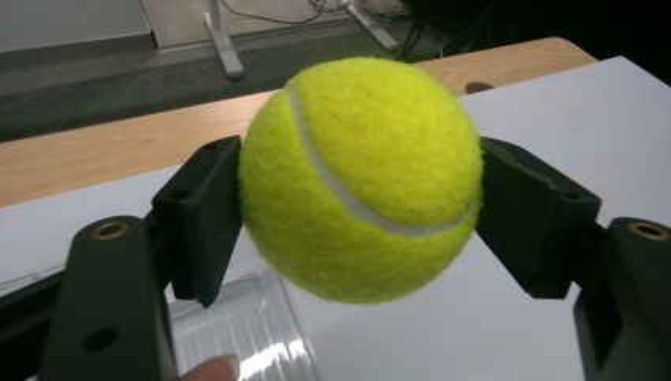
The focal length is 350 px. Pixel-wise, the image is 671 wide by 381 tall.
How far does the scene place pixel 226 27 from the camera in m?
1.70

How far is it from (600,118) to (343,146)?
0.48 metres

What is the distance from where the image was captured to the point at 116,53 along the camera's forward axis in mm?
1474

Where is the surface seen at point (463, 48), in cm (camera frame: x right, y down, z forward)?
(57.3, -63.4, 153.1)

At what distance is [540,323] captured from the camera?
0.25 meters

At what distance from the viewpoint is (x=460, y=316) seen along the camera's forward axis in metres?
0.24

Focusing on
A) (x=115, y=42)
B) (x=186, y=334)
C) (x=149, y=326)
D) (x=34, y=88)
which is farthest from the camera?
(x=115, y=42)

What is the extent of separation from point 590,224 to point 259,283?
0.21 m

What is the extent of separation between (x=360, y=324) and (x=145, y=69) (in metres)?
1.57

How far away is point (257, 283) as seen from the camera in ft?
0.80

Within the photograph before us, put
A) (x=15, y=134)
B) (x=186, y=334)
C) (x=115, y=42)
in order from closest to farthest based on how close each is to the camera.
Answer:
1. (x=186, y=334)
2. (x=15, y=134)
3. (x=115, y=42)

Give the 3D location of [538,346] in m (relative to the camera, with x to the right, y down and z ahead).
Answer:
(0.141, 0.109, 0.237)

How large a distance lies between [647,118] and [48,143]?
675mm

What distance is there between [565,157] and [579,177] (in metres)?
0.03

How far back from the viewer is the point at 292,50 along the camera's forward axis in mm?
1655

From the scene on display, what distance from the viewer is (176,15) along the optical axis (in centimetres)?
170.9

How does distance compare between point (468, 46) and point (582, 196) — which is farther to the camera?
point (468, 46)

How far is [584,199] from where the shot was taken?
7.3cm

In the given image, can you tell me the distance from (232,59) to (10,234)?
54.74 inches

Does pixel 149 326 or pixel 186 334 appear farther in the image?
pixel 186 334

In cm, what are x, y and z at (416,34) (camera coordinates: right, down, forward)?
(44.1, -85.3, 187.3)

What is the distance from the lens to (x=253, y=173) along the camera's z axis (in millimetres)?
75

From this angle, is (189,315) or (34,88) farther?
(34,88)
